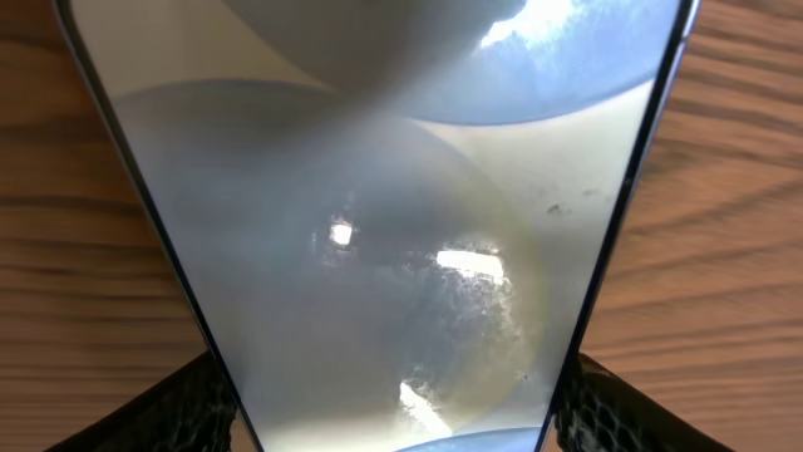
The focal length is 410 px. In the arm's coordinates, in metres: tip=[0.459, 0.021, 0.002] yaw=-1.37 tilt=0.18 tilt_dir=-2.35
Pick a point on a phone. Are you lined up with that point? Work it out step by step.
Phone: pixel (383, 148)
Going straight down, the gripper lands at: (398, 371)
Error right in the picture: about -0.003 m
Error up in the picture: about 0.057 m
Picture right, in the arm's axes = (cos(yaw), sin(yaw)) = (cos(-1.37), sin(-1.37)) = (0.199, -0.980)
Picture up, in the arm's axes = (-sin(yaw), cos(yaw)) = (0.980, 0.199)
Move = error right * picture right + error up * picture up = -0.003 * (0.199, -0.980) + 0.057 * (0.980, 0.199) = (0.055, 0.014) m
Goal = tip + move = (0.459, 0.021) + (0.055, 0.014) = (0.514, 0.035) m
Length of the move = sqrt(0.055^2 + 0.014^2) = 0.057 m
Lined up (within 0.02 m)? 0.057 >= 0.02, so no
